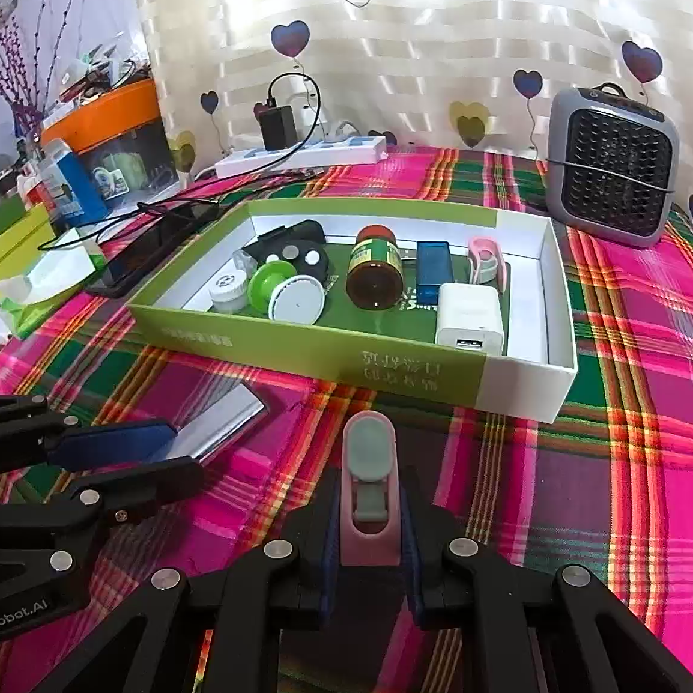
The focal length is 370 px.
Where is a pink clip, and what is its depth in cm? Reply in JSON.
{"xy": [366, 546], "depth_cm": 10.0}
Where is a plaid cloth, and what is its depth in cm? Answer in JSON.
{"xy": [675, 475], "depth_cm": 12.1}
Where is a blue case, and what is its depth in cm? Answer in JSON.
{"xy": [435, 272], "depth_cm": 20.3}
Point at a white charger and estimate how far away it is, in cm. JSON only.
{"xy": [469, 310], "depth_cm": 17.1}
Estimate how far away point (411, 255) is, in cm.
23.9
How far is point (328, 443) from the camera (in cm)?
15.6
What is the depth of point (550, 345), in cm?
17.1
